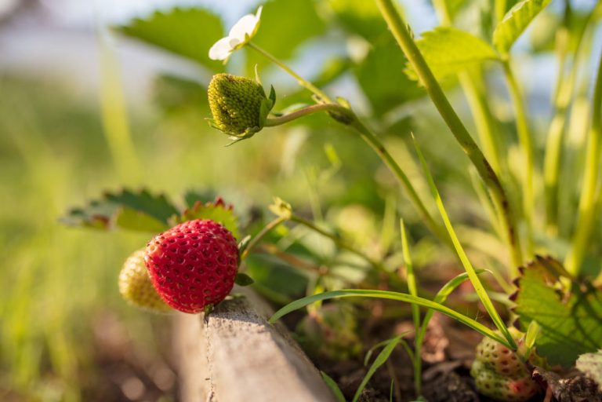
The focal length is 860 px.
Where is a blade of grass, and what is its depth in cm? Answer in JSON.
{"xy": [399, 298], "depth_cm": 20.7}
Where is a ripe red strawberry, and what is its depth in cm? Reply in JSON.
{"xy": [193, 264], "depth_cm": 22.2}
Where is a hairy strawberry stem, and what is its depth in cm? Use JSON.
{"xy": [364, 133], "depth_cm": 22.1}
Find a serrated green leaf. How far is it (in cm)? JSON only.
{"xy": [124, 211], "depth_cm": 27.5}
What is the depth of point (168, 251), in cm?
22.4
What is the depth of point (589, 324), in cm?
22.6
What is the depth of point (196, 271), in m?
0.222
